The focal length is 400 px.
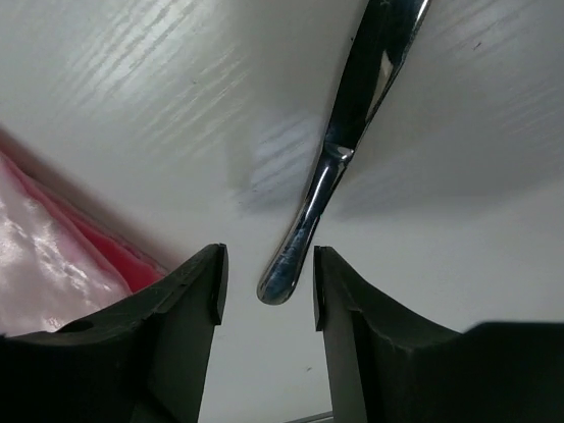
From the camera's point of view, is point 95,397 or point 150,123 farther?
point 150,123

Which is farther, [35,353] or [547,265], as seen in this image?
[547,265]

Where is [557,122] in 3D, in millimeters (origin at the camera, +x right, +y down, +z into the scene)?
(90, -29, 128)

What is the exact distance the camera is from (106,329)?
0.073 m

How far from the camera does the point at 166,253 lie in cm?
18.7

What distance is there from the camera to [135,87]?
130 millimetres

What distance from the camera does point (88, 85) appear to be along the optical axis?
131 mm

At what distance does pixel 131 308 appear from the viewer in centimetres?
8.8

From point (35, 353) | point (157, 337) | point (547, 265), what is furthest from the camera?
point (547, 265)

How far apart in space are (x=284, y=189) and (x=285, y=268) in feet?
0.148

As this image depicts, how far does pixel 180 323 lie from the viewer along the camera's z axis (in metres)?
0.095

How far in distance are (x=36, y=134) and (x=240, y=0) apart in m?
0.091

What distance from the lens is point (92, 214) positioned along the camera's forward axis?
0.565 feet

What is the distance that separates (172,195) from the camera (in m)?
0.162

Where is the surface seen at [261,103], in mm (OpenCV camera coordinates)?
(-7, -35, 131)

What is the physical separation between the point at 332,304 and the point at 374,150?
0.061 metres

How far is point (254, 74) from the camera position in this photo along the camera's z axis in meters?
0.125

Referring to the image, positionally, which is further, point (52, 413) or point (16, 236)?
point (16, 236)

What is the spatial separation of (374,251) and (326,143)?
0.061 m

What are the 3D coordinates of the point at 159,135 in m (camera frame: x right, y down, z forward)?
(-0.044, -0.027, 0.142)

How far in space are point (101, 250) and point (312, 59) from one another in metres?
0.119

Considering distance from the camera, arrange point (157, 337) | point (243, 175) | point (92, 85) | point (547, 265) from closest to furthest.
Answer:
point (157, 337) → point (92, 85) → point (243, 175) → point (547, 265)

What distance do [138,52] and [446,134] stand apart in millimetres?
103
